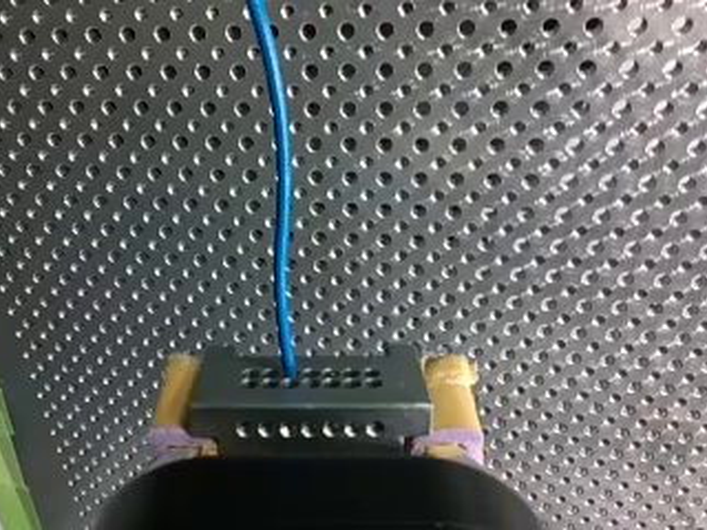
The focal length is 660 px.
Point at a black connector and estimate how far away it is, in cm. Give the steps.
Pixel: (314, 416)
Endpoints: (191, 400), (427, 400)
Span in pixels = 427 - 191 = 236 px
Real span ≈ 4.0 cm
Depth = focal length × real span / span in pixels = 660 × 4.0 / 236 = 11.2 cm
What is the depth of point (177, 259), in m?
0.438
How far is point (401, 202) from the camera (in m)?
0.389
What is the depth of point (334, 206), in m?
0.397
